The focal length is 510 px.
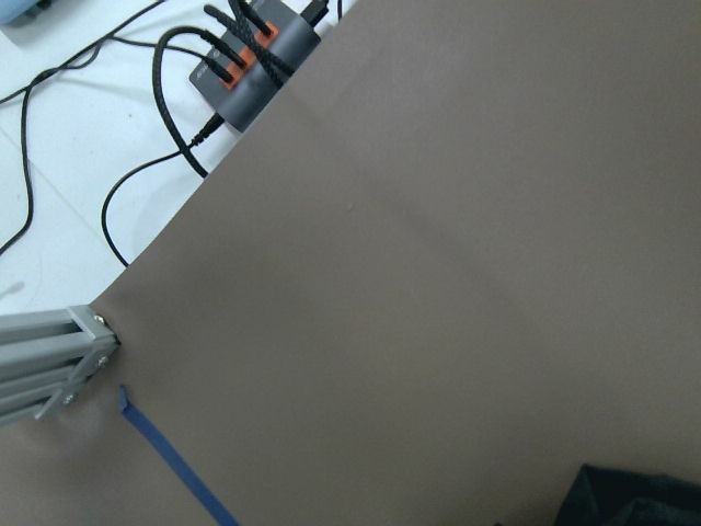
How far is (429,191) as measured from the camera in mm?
280

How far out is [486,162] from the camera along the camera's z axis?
27.4cm

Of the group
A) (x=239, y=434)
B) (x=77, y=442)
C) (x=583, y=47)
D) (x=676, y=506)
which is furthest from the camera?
(x=77, y=442)

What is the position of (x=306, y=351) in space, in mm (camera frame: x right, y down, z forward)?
(-26, 51, 289)

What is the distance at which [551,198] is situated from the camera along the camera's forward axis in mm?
267

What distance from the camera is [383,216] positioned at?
28.5 cm

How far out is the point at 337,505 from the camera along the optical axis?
0.932 ft

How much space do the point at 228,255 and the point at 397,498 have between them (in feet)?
0.550

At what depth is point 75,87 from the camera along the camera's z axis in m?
0.450

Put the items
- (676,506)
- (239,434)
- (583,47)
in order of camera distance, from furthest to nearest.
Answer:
(239,434) > (583,47) > (676,506)

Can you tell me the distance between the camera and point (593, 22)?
26.5 centimetres

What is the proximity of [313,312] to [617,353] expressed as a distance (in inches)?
6.29

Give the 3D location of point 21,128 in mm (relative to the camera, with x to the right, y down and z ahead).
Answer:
(-297, -119, 454)

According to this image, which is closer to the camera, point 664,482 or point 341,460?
point 664,482

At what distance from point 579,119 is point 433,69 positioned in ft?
0.271

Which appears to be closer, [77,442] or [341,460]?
[341,460]

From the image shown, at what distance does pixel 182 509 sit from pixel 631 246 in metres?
0.294

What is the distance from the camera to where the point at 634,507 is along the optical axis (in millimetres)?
246

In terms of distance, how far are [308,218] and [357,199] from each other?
3.1 cm

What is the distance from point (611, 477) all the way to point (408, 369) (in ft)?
0.368

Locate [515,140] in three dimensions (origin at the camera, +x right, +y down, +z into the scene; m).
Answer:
(0.088, -0.065, 0.272)

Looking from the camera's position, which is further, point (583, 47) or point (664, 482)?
point (583, 47)

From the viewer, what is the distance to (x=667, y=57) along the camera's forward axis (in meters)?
0.258
